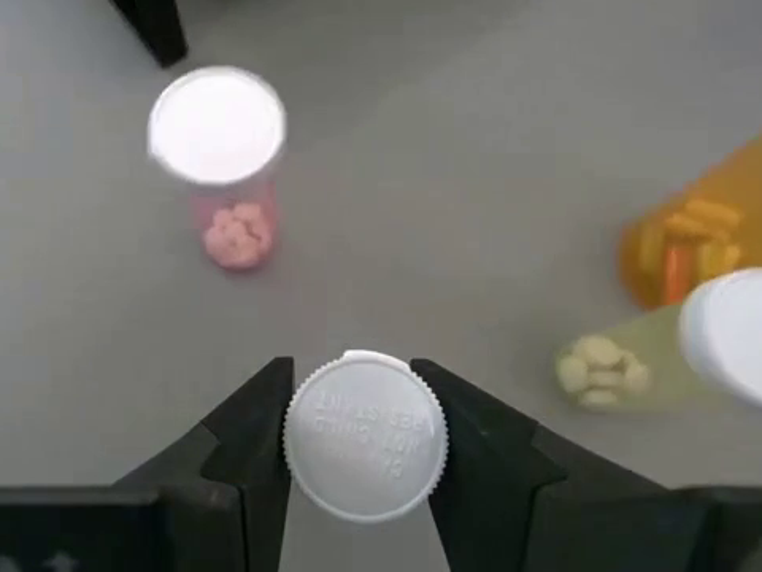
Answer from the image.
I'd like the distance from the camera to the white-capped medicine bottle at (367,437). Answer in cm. 8.0 centimeters
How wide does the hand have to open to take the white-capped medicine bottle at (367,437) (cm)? 2.5 centimeters
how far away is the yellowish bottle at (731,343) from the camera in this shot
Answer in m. 0.098 meters
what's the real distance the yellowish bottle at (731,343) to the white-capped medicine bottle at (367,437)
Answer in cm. 7.6 centimeters
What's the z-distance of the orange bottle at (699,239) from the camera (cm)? 14.0 centimeters
